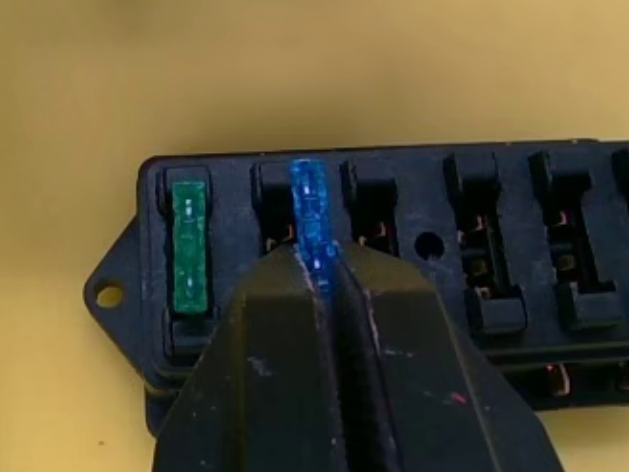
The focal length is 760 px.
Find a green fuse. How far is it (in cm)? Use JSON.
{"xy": [188, 198], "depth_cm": 12.2}
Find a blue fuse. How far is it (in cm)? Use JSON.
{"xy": [309, 183], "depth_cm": 10.7}
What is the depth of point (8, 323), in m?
0.131
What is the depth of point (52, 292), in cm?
13.3
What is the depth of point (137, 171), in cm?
14.2
